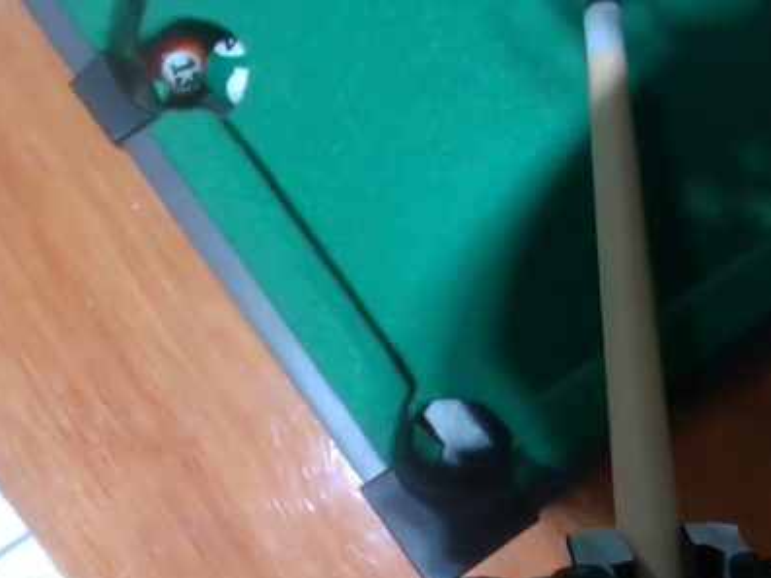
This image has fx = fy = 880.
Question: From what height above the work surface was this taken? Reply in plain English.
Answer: The camera is at 332 mm.

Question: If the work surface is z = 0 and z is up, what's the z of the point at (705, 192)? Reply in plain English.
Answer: Its height is 55 mm.

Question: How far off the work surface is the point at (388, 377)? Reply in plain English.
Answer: It's 68 mm up.

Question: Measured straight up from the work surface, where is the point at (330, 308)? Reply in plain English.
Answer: Its height is 70 mm.

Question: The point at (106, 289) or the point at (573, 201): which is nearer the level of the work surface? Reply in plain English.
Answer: It's the point at (106, 289).

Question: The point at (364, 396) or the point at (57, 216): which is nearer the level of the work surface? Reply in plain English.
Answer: The point at (57, 216) is lower.

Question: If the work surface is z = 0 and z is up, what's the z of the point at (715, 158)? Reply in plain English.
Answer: It's 55 mm up.

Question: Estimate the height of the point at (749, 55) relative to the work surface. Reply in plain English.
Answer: It's 54 mm up.

